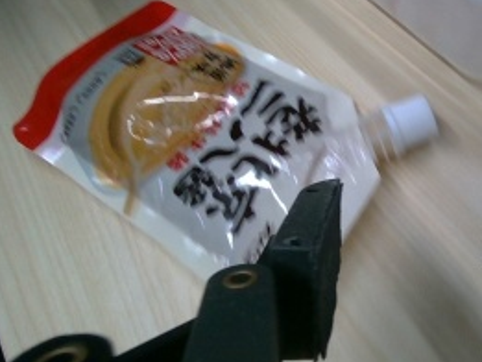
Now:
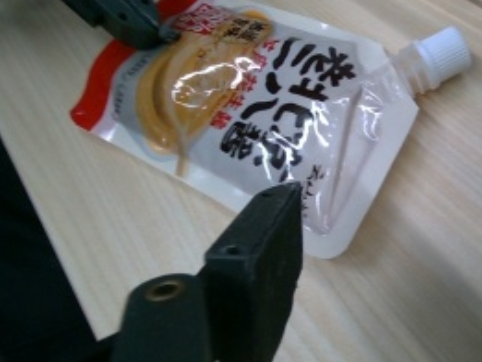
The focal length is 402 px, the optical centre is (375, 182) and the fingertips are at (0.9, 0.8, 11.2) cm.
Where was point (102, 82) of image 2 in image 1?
[53, 99]
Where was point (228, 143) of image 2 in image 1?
[181, 187]
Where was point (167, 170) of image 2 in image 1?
[114, 206]
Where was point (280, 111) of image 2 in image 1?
[240, 162]
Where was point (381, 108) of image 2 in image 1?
[343, 170]
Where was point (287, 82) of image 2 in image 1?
[251, 131]
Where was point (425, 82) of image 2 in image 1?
[390, 149]
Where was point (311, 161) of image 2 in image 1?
[264, 218]
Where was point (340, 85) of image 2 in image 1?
[304, 141]
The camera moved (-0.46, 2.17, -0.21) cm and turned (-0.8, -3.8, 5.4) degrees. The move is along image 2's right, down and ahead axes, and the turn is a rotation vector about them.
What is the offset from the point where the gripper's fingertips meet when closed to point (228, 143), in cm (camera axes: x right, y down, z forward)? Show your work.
Same point in image 1: (181, 187)
Lens distortion: small
Corrected for the turn = (181, 187) rotated by (0.8, 3.8, -5.4) degrees = (214, 198)
Parallax in y = 198 − 143 = 55 px
Pixels from centre = 198 − 182 = 16 px
Depth = (focal length × move down − pixels from centre × move ahead) ÷ parallax = (402 × 2.17 − 16 × (-0.21)) ÷ 55 = (872.34 − (-3.36)) ÷ 55 = 875.7 ÷ 55 = 15.9 cm
Right of the camera = (x − centre x) × depth ÷ focal length = (228 − 375) × 15.9 ÷ 402 = -5.8 cm
Down from the camera = (y − centre y) × depth ÷ focal length = (143 − 182) × 15.9 ÷ 402 = -1.5 cm
Offset = (right, down, depth) − fingertips = (-5.8, -1.5, 15.9) − (0.9, 0.8, 11.2) = (-6.7, -2.3, 4.7) cm
Is that point where the fingertips would close? no
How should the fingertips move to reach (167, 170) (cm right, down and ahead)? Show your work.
Same point in image 1: (114, 206)
Lens distortion: small
Corrected for the turn = (114, 206) rotated by (0.8, 3.8, -5.4) degrees = (154, 222)
Parallax in y = 222 − 170 = 52 px
Pixels from centre = 222 − 182 = 40 px
Depth = (focal length × move down − pixels from centre × move ahead) ÷ parallax = (402 × 2.17 − 40 × (-0.21)) ÷ 52 = (872.34 − (-8.4)) ÷ 52 = 880.74 ÷ 52 = 16.9 cm
Right of the camera = (x − centre x) × depth ÷ focal length = (167 − 375) × 16.9 ÷ 402 = -8.7 cm
Down from the camera = (y − centre y) × depth ÷ focal length = (170 − 182) × 16.9 ÷ 402 = -0.5 cm
Offset = (right, down, depth) − fingertips = (-8.7, -0.5, 16.9) − (0.9, 0.8, 11.2) = (-9.6, -1.3, 5.7) cm
Is that point where the fingertips would close? no
